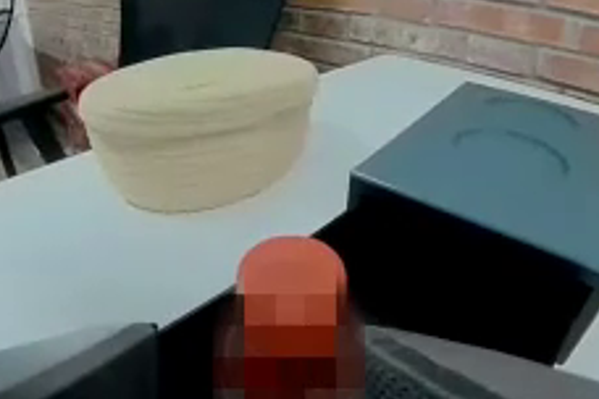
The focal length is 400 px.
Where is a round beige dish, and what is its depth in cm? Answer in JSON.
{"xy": [193, 129], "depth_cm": 28.7}
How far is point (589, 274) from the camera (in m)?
0.148
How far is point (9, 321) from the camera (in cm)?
21.7
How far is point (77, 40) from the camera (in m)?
1.910
